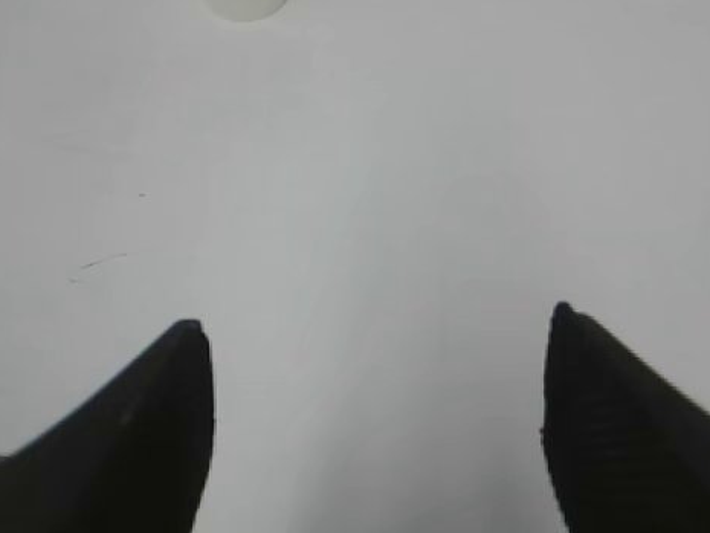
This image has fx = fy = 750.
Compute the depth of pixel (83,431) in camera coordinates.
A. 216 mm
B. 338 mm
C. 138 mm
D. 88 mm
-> D.
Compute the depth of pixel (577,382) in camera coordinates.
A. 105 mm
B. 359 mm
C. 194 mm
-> A.
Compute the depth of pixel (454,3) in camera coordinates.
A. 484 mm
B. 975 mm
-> A.
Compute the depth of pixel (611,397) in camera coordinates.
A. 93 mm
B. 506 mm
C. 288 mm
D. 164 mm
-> A.
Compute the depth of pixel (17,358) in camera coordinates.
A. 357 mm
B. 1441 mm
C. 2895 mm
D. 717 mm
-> A.
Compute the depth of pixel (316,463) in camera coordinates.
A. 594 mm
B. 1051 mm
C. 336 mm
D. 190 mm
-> C.
